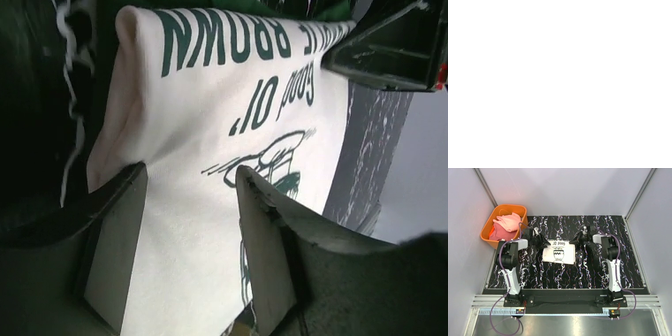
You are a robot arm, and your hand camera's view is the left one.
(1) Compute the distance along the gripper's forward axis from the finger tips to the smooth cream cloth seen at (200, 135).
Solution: Approximately 17 mm
